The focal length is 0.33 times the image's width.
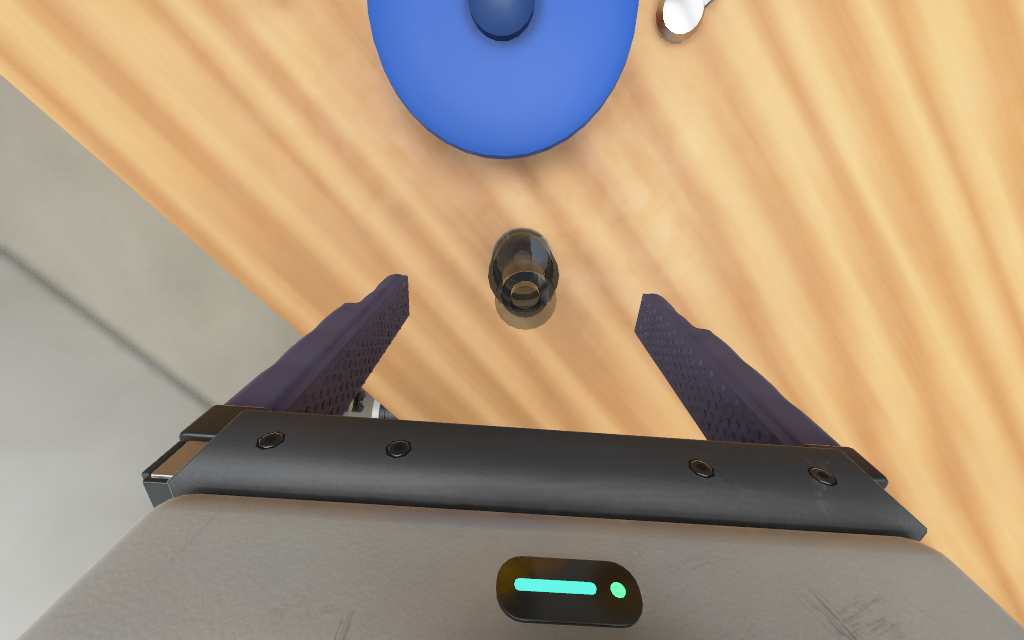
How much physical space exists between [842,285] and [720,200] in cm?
18.2

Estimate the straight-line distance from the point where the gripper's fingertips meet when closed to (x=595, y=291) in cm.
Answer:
24.0

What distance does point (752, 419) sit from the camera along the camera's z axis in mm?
109

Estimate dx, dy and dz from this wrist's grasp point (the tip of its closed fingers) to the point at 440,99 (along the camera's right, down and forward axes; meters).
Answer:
(-0.059, -0.151, 0.060)

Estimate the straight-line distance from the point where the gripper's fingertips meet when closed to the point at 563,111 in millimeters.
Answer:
160

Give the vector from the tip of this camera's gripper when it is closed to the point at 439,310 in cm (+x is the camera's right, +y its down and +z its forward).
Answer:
(-9.3, -0.2, 23.2)

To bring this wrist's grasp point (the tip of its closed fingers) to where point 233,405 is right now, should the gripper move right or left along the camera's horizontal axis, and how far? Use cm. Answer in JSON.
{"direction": "left", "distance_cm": 7.6}

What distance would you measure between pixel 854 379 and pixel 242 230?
75.3 cm

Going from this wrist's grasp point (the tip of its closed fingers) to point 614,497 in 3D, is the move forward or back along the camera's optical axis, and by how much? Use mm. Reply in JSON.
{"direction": "back", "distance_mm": 144}

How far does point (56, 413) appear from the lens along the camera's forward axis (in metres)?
1.028

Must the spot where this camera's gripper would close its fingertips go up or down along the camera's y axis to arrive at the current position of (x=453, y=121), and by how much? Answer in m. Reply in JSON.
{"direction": "up", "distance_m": 0.138}

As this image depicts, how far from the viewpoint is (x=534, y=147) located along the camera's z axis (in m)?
0.282

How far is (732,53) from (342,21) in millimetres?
366

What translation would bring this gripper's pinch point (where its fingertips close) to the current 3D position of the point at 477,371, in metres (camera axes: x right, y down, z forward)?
(-0.051, 0.074, 0.259)

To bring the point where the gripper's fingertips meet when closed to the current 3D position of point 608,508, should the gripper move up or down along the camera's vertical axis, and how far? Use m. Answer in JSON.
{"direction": "down", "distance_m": 0.040}

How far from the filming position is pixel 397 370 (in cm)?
46.8

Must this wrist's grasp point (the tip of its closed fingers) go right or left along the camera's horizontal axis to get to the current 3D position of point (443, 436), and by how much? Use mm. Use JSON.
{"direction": "left", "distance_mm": 21}

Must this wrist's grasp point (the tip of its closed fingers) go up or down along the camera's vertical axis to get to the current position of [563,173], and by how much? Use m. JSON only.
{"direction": "up", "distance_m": 0.144}

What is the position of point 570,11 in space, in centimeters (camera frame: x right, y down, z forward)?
(3.9, -20.6, 24.7)

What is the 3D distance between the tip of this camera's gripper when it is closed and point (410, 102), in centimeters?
18.3
